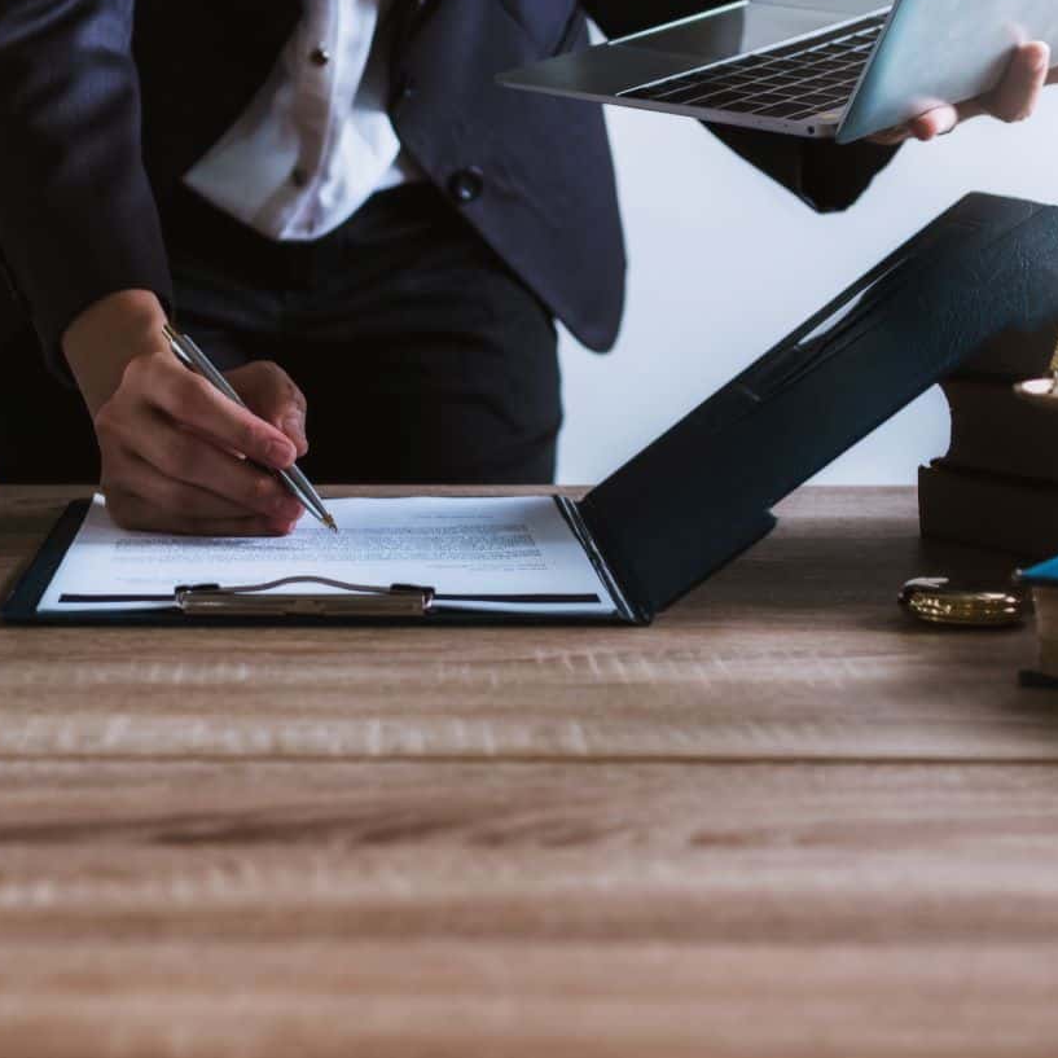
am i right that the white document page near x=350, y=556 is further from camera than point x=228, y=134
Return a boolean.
False
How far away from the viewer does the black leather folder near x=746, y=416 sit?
Relative to the camera, the black leather folder near x=746, y=416 sits at a depth of 1.12 meters.
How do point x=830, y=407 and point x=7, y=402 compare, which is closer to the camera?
Comparing point x=830, y=407 and point x=7, y=402, the smaller distance from the camera belongs to point x=830, y=407.
